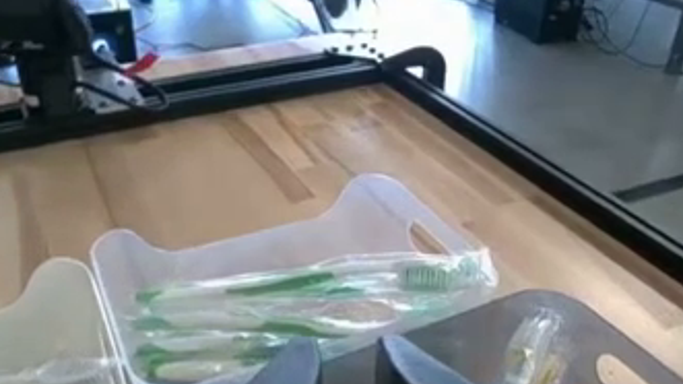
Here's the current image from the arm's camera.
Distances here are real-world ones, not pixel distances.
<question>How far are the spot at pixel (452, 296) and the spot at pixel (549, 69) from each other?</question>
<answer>Estimated: 3.09 m.</answer>
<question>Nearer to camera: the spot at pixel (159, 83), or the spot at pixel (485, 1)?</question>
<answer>That would be the spot at pixel (159, 83).</answer>
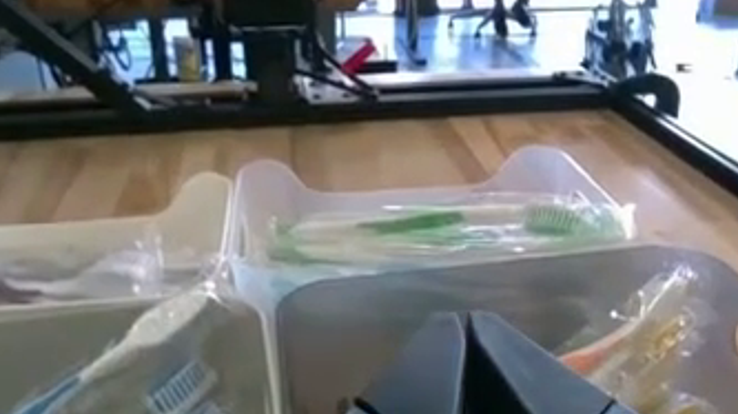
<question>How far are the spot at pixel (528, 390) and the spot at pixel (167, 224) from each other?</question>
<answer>Estimated: 0.37 m.</answer>
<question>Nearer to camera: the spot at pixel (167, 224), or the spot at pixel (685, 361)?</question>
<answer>That would be the spot at pixel (685, 361).</answer>
